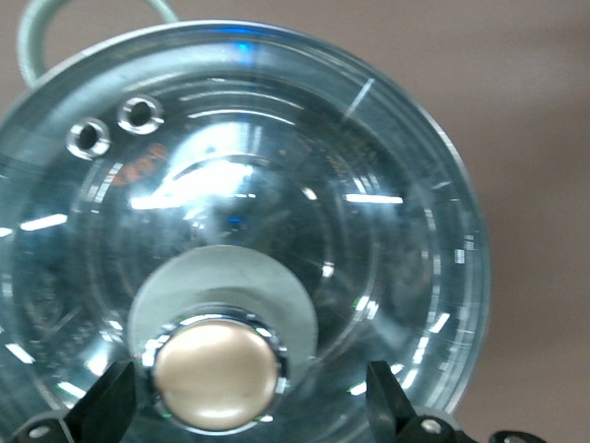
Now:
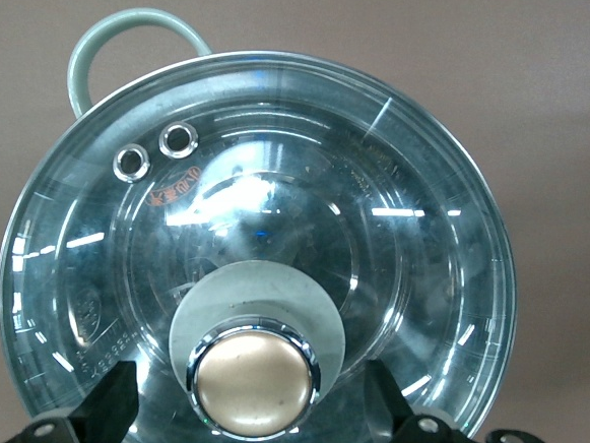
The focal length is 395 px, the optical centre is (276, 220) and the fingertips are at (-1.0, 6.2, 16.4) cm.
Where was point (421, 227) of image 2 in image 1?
[398, 213]
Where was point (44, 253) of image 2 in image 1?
out of view
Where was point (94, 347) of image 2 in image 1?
[55, 337]
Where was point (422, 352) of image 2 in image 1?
[396, 340]
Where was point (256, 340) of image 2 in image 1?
[220, 329]
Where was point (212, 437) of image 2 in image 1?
[178, 429]
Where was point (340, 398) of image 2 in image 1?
[310, 388]
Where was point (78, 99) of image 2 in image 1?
[31, 66]
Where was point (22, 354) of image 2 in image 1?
out of view
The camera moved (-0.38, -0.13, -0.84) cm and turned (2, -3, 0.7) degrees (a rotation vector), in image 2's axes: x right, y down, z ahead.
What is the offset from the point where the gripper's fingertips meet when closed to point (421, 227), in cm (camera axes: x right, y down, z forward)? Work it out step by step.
Same point in image 1: (398, 213)
Lens distortion: small
Without the rotation = (398, 213) rotated by (-2, 3, -0.7) degrees = (421, 225)
Parallax in y = 225 - 227 = -2 px, too small to triangulate
Depth ≈ 19.3 cm
Right of the camera = (x - centre x) × depth / focal length = (421 - 276) × 19.3 / 395 = 7.1 cm
Down from the camera = (y - centre y) × depth / focal length = (227 - 220) × 19.3 / 395 = 0.3 cm
From the fingertips = (right, down, depth) - fingertips = (7.1, 0.3, 19.3) - (-1.0, 6.2, 16.4) = (8.1, -5.9, 2.9) cm
Between the fingers? no
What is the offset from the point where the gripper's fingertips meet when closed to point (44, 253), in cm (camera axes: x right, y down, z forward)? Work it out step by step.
Same point in image 1: out of view, so can't triangulate
Depth ≈ 18.2 cm
Right of the camera = (x - centre x) × depth / focal length = (44 - 276) × 18.2 / 395 = -10.7 cm
Down from the camera = (y - centre y) × depth / focal length = (253 - 220) × 18.2 / 395 = 1.5 cm
From the fingertips = (right, down, depth) - fingertips = (-10.7, 1.5, 18.2) - (-1.0, 6.2, 16.4) = (-9.7, -4.7, 1.8) cm
Between the fingers? no
